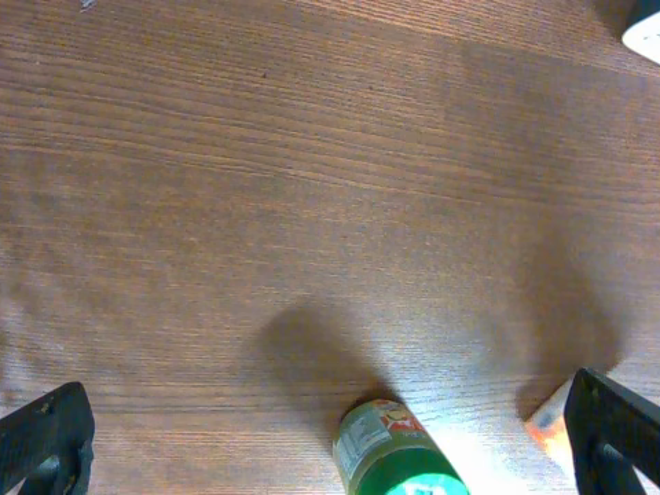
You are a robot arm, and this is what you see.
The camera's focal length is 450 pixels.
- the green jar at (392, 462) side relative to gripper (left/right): right
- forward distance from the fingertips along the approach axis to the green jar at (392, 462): 106 millimeters
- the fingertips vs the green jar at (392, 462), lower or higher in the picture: higher
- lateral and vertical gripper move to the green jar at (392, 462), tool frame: 44 millimeters to the right, 153 millimeters down
